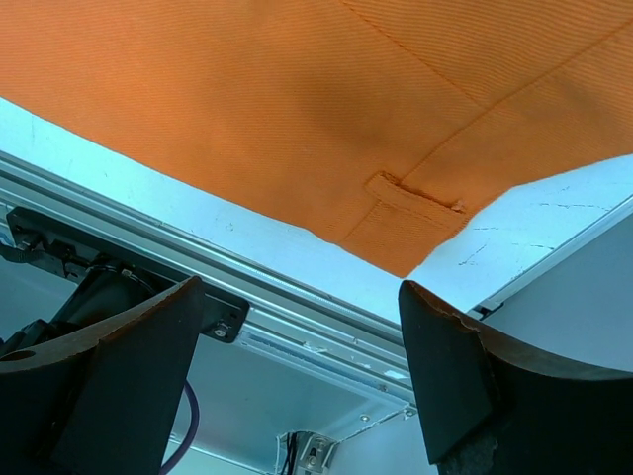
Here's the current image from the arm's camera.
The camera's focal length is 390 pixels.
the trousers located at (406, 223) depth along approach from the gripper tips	51 millimeters
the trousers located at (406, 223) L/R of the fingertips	right
